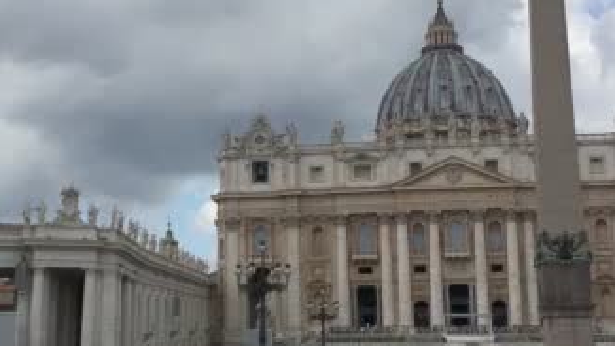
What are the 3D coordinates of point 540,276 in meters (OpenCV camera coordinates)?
(4.99, 2.22, 21.25)

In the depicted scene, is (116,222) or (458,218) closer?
(116,222)

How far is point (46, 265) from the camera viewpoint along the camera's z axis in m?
47.1

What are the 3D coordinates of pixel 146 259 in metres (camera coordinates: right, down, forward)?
(-9.74, 5.26, 58.91)

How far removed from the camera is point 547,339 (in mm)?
21480

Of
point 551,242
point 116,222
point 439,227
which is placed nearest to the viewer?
point 551,242

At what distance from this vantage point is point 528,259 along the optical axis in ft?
253

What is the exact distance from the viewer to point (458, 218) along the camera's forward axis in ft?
257

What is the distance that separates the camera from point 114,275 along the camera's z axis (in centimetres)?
4904

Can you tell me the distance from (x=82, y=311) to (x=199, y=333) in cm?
3014

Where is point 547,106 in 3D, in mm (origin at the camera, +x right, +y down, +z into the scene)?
(5228, -1449, 21371)

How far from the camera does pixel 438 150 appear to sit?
79.7 m

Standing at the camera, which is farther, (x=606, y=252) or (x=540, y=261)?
(x=606, y=252)

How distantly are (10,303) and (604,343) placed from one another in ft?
151

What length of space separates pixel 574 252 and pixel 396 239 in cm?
5852

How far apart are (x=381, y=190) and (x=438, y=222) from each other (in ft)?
17.0

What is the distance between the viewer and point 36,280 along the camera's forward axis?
4692cm

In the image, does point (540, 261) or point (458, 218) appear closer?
point (540, 261)

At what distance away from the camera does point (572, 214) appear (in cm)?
2081

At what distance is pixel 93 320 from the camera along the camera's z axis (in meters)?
47.9

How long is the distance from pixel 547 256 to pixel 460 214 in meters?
58.1

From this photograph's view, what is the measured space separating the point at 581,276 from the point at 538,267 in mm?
893

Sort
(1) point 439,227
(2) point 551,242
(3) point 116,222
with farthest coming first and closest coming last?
(1) point 439,227, (3) point 116,222, (2) point 551,242
